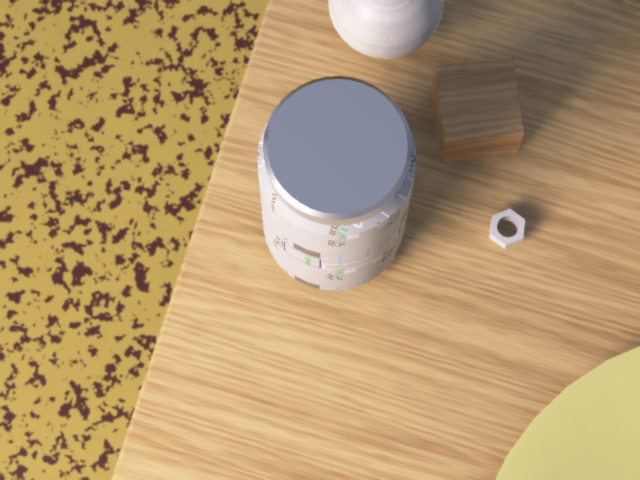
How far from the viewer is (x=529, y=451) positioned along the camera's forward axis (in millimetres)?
957

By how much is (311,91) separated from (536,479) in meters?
0.224

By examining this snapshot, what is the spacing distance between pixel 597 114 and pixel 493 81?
6.7 centimetres

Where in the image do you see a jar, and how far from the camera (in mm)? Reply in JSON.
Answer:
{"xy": [335, 182], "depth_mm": 859}

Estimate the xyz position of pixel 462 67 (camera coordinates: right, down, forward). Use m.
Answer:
(0.069, -0.083, 0.978)

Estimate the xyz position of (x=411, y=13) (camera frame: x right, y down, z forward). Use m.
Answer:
(0.044, -0.108, 0.972)

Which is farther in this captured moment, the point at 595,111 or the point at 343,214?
the point at 595,111

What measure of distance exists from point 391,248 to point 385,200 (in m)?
0.097

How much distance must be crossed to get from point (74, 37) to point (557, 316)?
3.539 feet

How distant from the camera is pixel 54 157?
1953 millimetres

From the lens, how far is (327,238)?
2.888ft

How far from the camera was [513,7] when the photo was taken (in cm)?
102.6

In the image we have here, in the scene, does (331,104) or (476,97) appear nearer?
(331,104)

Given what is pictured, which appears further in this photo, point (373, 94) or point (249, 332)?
point (249, 332)

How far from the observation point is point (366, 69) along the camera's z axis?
3.340 ft

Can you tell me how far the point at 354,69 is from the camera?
40.08 inches

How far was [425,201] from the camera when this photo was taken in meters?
1.003

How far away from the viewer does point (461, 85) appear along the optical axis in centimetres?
97.6
